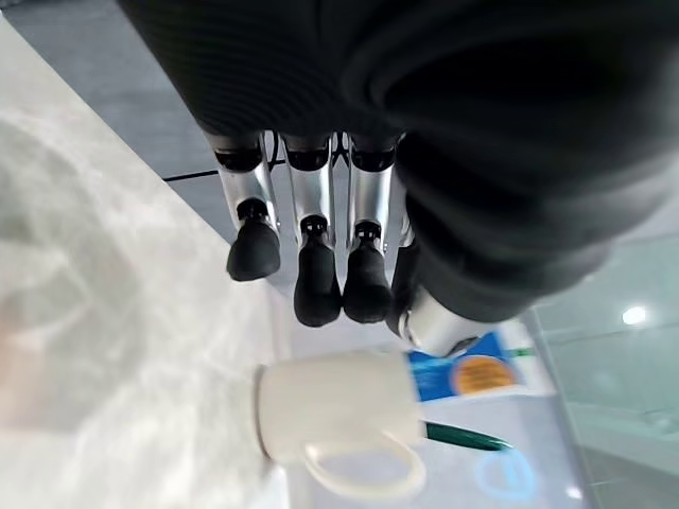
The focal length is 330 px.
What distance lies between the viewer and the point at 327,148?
0.424 feet

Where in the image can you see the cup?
(328,409)

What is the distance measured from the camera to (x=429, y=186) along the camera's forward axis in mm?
63

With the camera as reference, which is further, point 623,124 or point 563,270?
point 563,270

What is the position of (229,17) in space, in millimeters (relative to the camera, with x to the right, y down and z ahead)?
(-20, -43, 55)

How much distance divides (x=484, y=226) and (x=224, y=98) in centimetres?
6.3

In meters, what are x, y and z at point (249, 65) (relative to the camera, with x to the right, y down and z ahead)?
(-0.019, -0.041, 0.065)

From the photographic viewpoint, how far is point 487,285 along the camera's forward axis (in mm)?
73

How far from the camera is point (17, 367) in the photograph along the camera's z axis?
9.5cm

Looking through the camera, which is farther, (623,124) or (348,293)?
(348,293)

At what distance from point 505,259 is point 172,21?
7.5cm

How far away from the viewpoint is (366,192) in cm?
13.6

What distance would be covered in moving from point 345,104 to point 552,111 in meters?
0.042

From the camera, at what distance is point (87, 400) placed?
0.118 metres

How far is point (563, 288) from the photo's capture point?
7.0 cm

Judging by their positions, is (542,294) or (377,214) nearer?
(542,294)

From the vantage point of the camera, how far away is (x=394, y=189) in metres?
0.147
